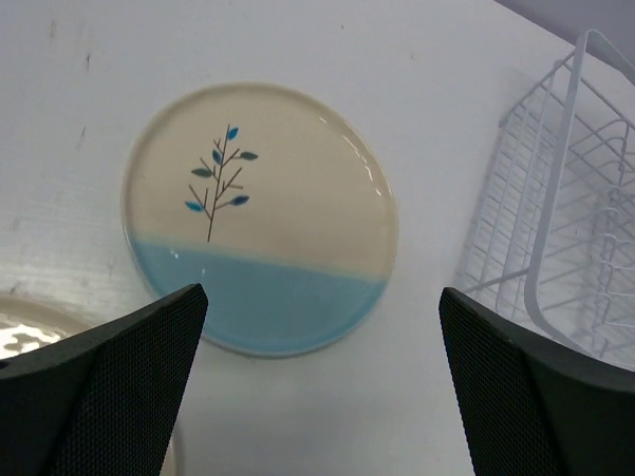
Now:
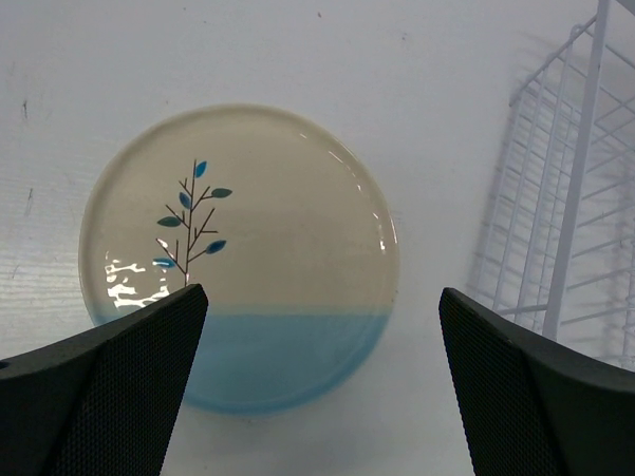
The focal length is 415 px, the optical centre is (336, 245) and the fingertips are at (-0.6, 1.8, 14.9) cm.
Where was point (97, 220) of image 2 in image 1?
[140, 162]
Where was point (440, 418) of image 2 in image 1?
[427, 384]
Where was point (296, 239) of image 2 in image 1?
[309, 205]
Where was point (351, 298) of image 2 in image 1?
[353, 263]
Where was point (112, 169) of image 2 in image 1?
[157, 121]
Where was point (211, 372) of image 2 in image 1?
[224, 306]
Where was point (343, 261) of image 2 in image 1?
[349, 231]
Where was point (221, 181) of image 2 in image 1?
[249, 146]
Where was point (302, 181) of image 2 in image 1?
[319, 157]
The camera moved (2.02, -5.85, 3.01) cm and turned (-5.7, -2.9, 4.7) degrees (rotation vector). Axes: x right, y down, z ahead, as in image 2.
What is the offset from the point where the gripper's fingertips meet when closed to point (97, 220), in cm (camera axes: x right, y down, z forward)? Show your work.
Match in image 1: (140, 162)
Lens distortion: small
Corrected for the turn = (140, 162) rotated by (5.7, 2.9, -4.7) degrees = (153, 136)
Disparity in y = 136 − 220 = -84 px
Pixels from centre = 136 − 245 = -109 px
Depth = (focal length × move down − pixels from centre × move ahead) / disparity = (415 × (-5.85) − (-109) × 3.01) / (-84) = (-2427.75 − (-328.09)) / (-84) = -2099.66 / (-84) = 25.0 cm
Right of the camera ≈ -14.6 cm
Down from the camera ≈ -1.5 cm
From the fingertips = (right, down, depth) − fingertips = (-14.6, -1.5, 25.0) − (-0.6, 1.8, 14.9) = (-14.0, -3.3, 10.1) cm
Between the fingers? no
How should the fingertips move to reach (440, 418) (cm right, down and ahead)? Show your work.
Match in image 1: (427, 384)
Lens distortion: small
Corrected for the turn = (427, 384) rotated by (5.7, 2.9, -4.7) degrees = (456, 332)
Disparity in y = 332 − 418 = -86 px
Pixels from centre = 332 − 245 = 87 px
Depth = (focal length × move down − pixels from centre × move ahead) / disparity = (415 × (-5.85) − 87 × 3.01) / (-86) = (-2427.75 − 261.87) / (-86) = -2689.62 / (-86) = 31.3 cm
Right of the camera ≈ 7.9 cm
Down from the camera ≈ 13.2 cm
From the fingertips = (right, down, depth) − fingertips = (7.9, 13.2, 31.3) − (-0.6, 1.8, 14.9) = (8.5, 11.4, 16.4) cm
Between the fingers? no
